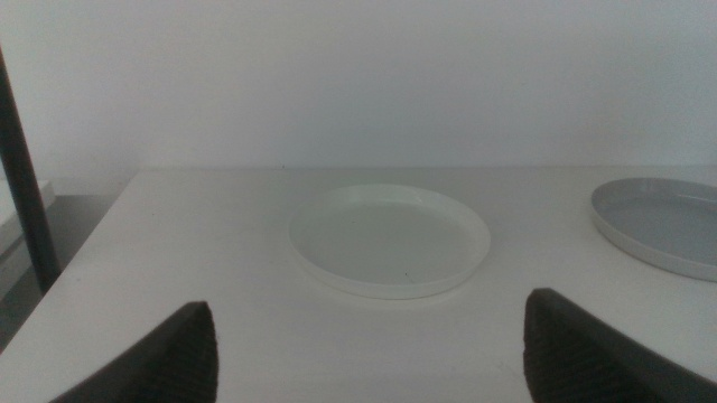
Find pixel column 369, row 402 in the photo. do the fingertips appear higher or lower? higher
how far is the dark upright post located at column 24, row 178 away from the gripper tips 387 mm
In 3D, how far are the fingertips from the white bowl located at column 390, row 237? 368 mm
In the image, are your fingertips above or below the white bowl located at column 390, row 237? below
